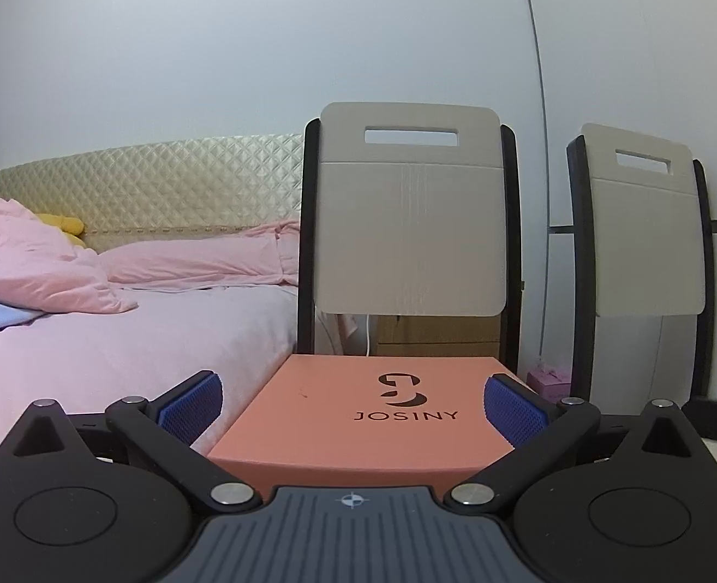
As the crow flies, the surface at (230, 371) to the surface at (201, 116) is 130.4 cm.
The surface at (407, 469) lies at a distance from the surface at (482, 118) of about 52.7 cm.
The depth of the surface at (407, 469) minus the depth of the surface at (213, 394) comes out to 13.0 cm.
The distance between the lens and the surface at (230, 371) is 38.7 cm.
